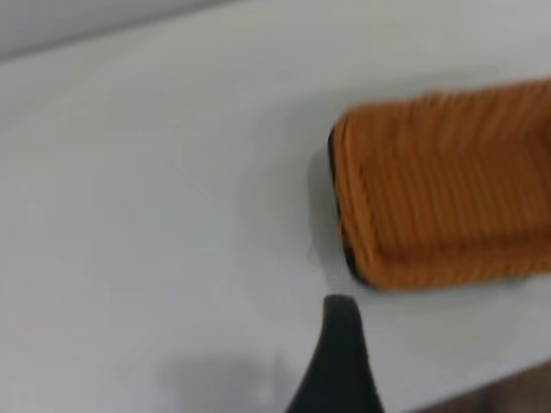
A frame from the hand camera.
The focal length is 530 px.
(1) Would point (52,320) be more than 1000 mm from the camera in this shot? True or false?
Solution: False
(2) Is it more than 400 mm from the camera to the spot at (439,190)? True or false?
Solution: True
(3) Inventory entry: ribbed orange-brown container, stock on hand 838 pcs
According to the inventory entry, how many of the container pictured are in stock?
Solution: 838 pcs
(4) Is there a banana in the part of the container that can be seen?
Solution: No, there is no banana in the visible part of the container.
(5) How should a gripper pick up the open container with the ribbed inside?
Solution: Grip it firmly by its raised rim and lift it slowly, keeping it level.
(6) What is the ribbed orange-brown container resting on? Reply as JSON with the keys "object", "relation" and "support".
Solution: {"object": "orange-brown container", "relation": "on", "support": "white surface"}
